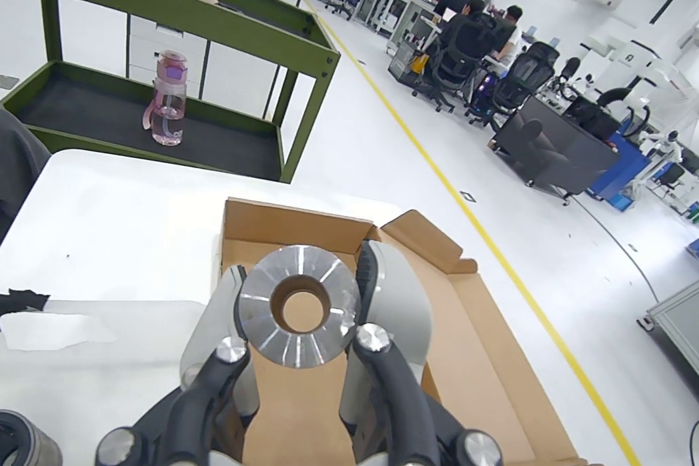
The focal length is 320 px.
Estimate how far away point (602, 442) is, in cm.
127.5
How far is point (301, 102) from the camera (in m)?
2.411
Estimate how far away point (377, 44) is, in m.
5.047
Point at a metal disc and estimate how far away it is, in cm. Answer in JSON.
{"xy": [257, 316], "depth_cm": 10.8}
